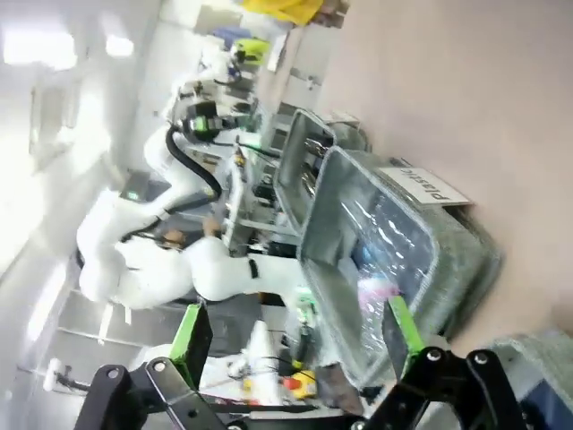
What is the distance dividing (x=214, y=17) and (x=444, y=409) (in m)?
6.04

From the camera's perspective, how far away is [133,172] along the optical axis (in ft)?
18.06

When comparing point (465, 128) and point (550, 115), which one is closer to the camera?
point (550, 115)

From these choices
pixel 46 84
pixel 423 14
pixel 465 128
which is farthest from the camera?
pixel 46 84

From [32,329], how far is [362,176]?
2.96 meters

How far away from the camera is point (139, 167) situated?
5.50 m

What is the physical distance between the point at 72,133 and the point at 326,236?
126.03 inches

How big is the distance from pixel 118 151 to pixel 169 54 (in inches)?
75.60

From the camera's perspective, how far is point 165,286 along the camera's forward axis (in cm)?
81.3

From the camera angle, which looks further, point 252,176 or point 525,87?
point 252,176

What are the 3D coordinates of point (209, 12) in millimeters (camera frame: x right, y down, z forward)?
(-1333, -3610, 4694)

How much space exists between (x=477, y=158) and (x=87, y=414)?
0.41 meters

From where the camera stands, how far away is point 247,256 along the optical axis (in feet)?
3.03

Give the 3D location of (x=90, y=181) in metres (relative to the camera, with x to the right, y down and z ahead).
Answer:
(-2.431, -0.489, 3.494)

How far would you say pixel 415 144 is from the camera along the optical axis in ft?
1.51

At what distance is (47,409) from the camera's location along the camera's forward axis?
5.864ft

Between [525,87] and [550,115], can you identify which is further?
[525,87]

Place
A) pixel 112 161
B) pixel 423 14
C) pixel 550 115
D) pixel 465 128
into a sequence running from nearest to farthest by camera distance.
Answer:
pixel 550 115, pixel 465 128, pixel 423 14, pixel 112 161

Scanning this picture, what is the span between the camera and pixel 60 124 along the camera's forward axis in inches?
93.58

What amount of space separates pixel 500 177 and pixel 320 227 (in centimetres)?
31.8

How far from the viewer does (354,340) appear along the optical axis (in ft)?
1.36

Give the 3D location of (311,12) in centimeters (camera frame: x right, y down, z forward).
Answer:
(17.9, -155.0, 206.0)

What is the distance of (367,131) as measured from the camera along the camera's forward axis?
606 mm
